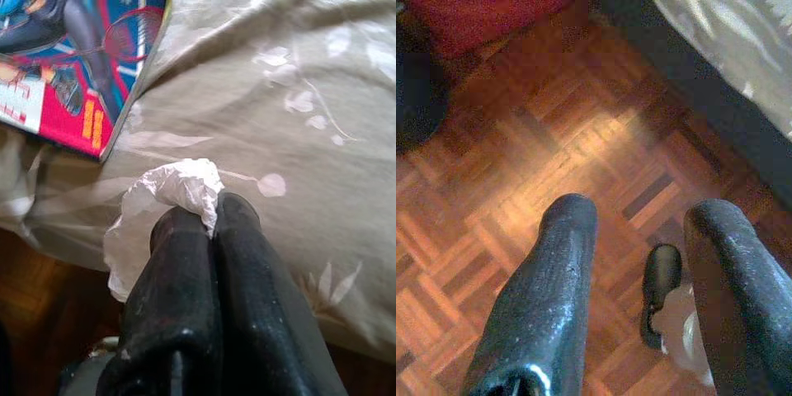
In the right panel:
### Tell me the distance from the viewpoint to the parquet floor seen at 475,206.
70.3 centimeters

### How far back from the lens is the surface at 590,43?
70.6 centimeters

### How far back from the lens is the surface at 499,276?
67.9 centimeters

### What depth does the camera see the surface at 556,29 at?
71.5 centimeters

### Along the viewing direction, how far away is the surface at 411,152?
72.6 centimeters

### distance camera the surface at 614,98
69.3 centimeters

### Please estimate how far the parquet floor seen at 475,206 lies from the surface at 614,98.
36.4 centimeters

